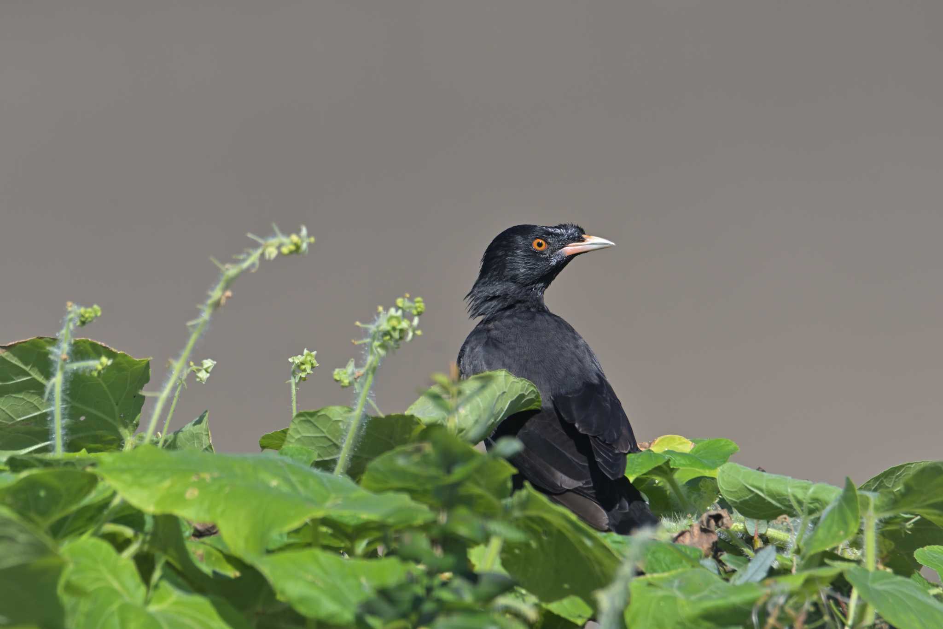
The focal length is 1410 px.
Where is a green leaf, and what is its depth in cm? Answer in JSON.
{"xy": [247, 493], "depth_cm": 71.7}
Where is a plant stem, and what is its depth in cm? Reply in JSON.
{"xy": [200, 327], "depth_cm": 75.9}
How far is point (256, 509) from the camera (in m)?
0.712
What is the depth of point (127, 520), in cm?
75.0
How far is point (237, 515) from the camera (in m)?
0.713
